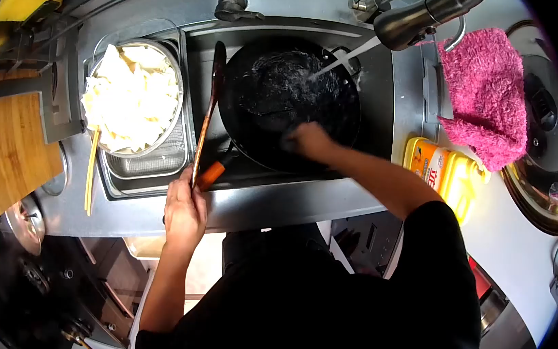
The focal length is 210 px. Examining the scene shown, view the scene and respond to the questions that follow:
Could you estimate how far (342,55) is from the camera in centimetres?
56.0

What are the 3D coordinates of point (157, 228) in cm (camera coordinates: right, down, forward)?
(-28.7, 12.7, 42.8)

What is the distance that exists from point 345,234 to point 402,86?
121.9 cm

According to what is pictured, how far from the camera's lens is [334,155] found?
408 mm

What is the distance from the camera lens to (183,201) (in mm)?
317

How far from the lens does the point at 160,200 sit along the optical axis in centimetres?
41.6

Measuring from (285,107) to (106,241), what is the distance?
112.2cm

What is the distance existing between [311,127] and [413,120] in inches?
10.92

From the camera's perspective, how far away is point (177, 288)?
298 millimetres

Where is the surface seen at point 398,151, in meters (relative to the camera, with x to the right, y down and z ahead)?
(0.303, -0.062, 0.468)

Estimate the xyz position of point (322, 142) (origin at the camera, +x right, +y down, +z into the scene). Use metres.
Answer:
(0.089, -0.065, 0.423)

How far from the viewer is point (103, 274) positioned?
738mm

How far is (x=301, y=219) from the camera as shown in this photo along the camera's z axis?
25.29 inches

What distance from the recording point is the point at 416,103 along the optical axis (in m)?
0.437

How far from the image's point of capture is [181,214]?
1.027 feet
